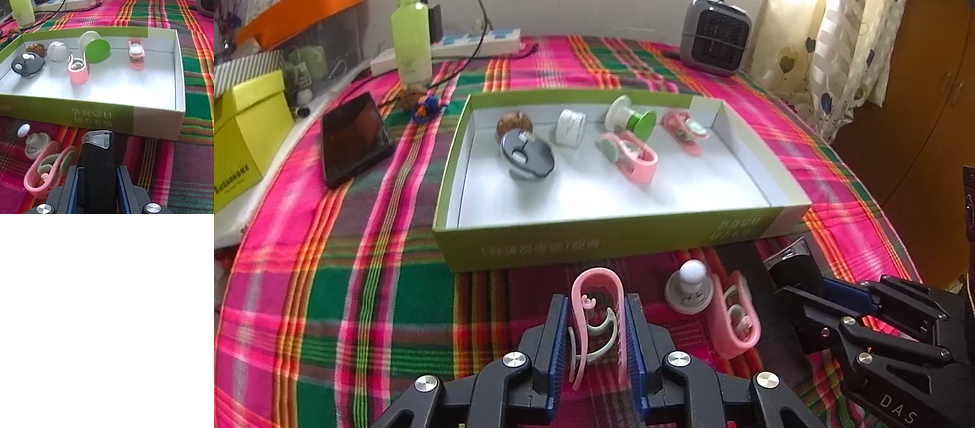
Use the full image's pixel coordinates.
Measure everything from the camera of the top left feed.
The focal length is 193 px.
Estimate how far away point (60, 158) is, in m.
0.14
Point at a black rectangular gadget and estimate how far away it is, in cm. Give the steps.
Position in the image: (98, 182)
Endpoints: (83, 187), (116, 186)
Span in the image = √((116 − 83)² + (187 − 186)²) = 33 px
Actual span ≈ 1.8 cm
Depth = focal length × actual span / span in the image = 193 × 1.8 / 33 = 10.5 cm
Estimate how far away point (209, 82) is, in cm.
19.1
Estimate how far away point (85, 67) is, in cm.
20.7
